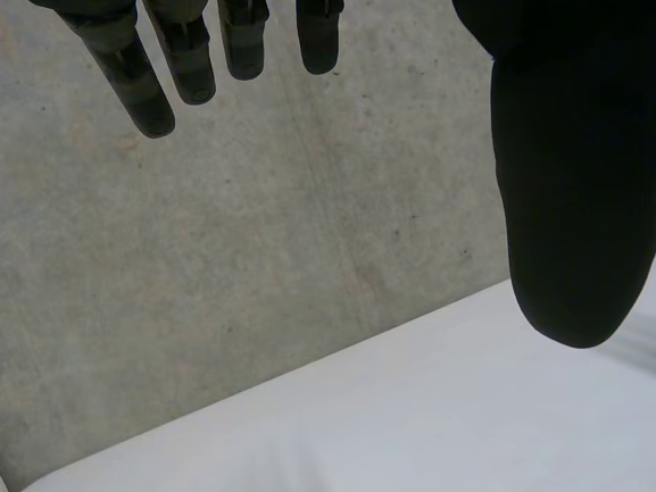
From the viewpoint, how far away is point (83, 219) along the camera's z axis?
2.062ft

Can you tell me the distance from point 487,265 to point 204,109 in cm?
54.1

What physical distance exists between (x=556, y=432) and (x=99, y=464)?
593 mm

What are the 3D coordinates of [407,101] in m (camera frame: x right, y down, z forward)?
(0.131, -0.237, 0.728)

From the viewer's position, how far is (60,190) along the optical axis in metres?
0.617

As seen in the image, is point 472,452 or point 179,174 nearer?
point 472,452

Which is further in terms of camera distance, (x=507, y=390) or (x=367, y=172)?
(x=367, y=172)

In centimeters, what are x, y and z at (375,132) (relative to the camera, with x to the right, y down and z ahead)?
(7.7, -18.4, 72.0)

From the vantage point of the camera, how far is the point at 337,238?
0.722 metres

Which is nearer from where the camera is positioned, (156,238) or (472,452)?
(472,452)

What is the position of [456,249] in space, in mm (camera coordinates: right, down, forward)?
(225, 6, 778)

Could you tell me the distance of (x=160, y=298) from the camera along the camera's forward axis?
26.17 inches

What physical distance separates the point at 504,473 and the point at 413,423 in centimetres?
12.2

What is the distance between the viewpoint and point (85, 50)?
0.606 meters

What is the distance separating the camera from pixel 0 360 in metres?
0.621

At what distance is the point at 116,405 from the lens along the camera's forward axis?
665 mm

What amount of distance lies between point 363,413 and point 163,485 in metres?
0.253

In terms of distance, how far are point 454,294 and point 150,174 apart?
53.2cm

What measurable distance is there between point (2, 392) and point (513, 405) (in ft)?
2.213

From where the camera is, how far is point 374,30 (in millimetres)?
702

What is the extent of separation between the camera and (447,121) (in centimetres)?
74.9
